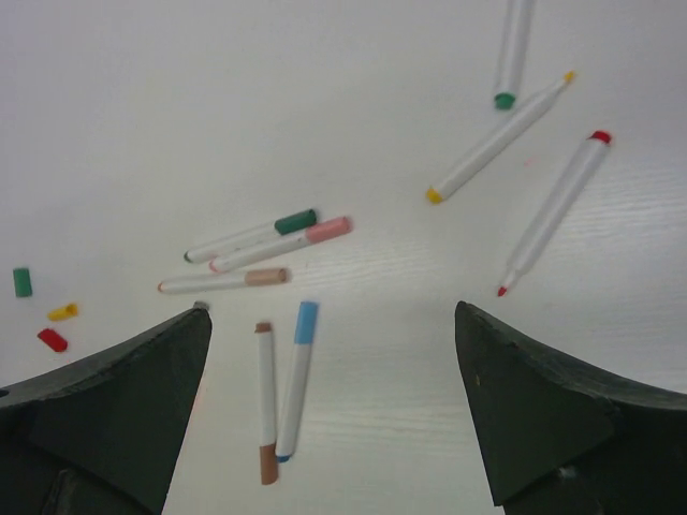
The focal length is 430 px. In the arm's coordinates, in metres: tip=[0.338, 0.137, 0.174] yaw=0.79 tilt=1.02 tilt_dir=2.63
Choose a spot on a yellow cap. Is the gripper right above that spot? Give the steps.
Yellow cap: pixel (433, 195)
Going straight down, the gripper lands at: (425, 306)
Offset right in the picture ≈ 0.009 m
Offset up in the picture ≈ 0.073 m
Picture right, in the arm's axes = (cos(yaw), sin(yaw)) = (cos(0.79), sin(0.79)) = (0.704, 0.710)
Picture up, in the arm's axes = (-sin(yaw), cos(yaw)) = (-0.710, 0.704)
Move = offset right × picture right + offset up × picture up = 0.009 × (0.704, 0.710) + 0.073 × (-0.710, 0.704) = (-0.045, 0.058) m
Target = tip + move = (0.338, 0.137) + (-0.045, 0.058) = (0.293, 0.195) m
Length of the move = √((-0.045)² + 0.058²) = 0.073 m
Lined up (within 0.02 m)? 0.073 ≥ 0.02, so no
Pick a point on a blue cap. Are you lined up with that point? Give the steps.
Blue cap: pixel (308, 308)
Going straight down, the gripper lands at: (425, 306)
Offset right in the picture ≈ -0.085 m
Offset up in the picture ≈ -0.001 m
Picture right, in the arm's axes = (cos(yaw), sin(yaw)) = (cos(0.79), sin(0.79)) = (0.704, 0.710)
Picture up, in the arm's axes = (-sin(yaw), cos(yaw)) = (-0.710, 0.704)
Move = offset right × picture right + offset up × picture up = -0.085 × (0.704, 0.710) + (-0.001) × (-0.710, 0.704) = (-0.059, -0.061) m
Target = tip + move = (0.338, 0.137) + (-0.059, -0.061) = (0.279, 0.076) m
Length of the move = √((-0.059)² + (-0.061)²) = 0.085 m
Lined up (within 0.02 m)? 0.085 ≥ 0.02, so no
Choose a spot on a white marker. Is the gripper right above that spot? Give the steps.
White marker: pixel (590, 155)
Going straight down, the gripper lands at: (425, 306)
Offset right in the picture ≈ 0.102 m
Offset up in the picture ≈ 0.089 m
Picture right, in the arm's axes = (cos(yaw), sin(yaw)) = (cos(0.79), sin(0.79)) = (0.704, 0.710)
Picture up, in the arm's axes = (-sin(yaw), cos(yaw)) = (-0.710, 0.704)
Move = offset right × picture right + offset up × picture up = 0.102 × (0.704, 0.710) + 0.089 × (-0.710, 0.704) = (0.009, 0.135) m
Target = tip + move = (0.338, 0.137) + (0.009, 0.135) = (0.347, 0.272) m
Length of the move = √(0.009² + 0.135²) = 0.135 m
Lined up (within 0.02 m)? 0.135 ≥ 0.02, so no
